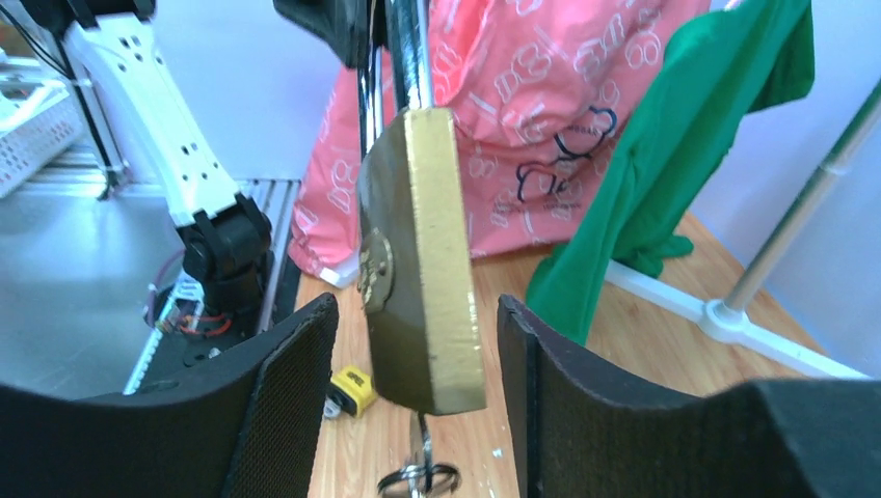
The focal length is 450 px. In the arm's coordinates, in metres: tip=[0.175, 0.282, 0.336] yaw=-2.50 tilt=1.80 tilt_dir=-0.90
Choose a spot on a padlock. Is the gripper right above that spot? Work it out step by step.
Padlock: pixel (414, 261)
Where the gripper would land: below the picture
Gap right in the picture ≈ -0.006 m
Gap up in the picture ≈ -0.049 m, ignoring height (the point only appears above the landing spot because of the viewpoint)
Picture right, in the arm's axes = (cos(yaw), sin(yaw)) = (cos(-2.50), sin(-2.50)) = (-0.801, -0.598)
Picture up, in the arm's axes = (-sin(yaw), cos(yaw)) = (0.598, -0.801)
Move = gap right × picture right + gap up × picture up = -0.006 × (-0.801, -0.598) + (-0.049) × (0.598, -0.801) = (-0.024, 0.043) m
Target = tip + move = (0.175, 0.282) + (-0.024, 0.043) = (0.151, 0.325) m
Distance to move = √((-0.024)² + 0.043²) = 0.049 m
Lined up (within 0.02 m)? 0.049 ≥ 0.02, so no
